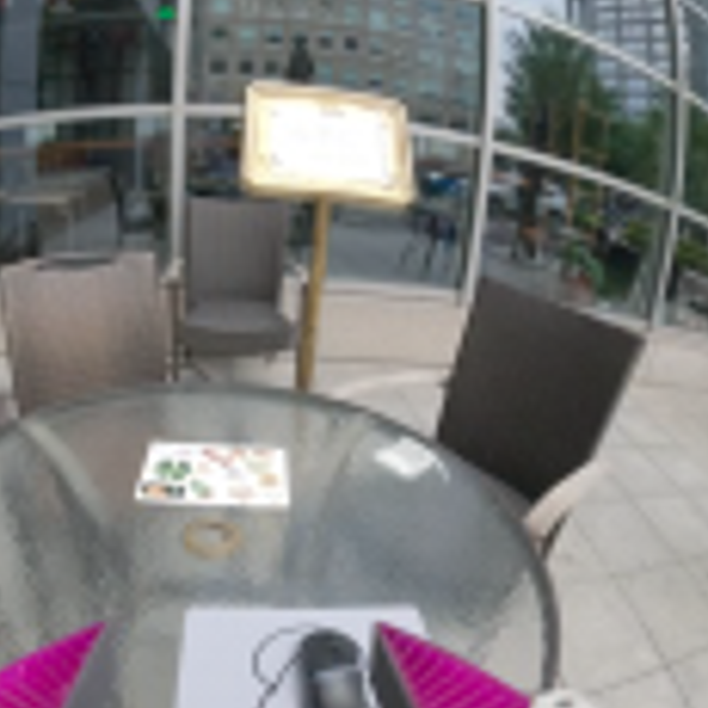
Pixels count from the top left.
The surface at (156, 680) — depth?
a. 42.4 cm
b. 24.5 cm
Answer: a
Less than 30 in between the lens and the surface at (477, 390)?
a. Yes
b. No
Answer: b
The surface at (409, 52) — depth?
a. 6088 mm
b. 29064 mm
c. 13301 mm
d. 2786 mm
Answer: d
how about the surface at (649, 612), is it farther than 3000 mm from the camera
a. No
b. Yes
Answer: a
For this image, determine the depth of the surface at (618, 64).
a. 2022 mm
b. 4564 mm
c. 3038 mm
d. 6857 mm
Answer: c
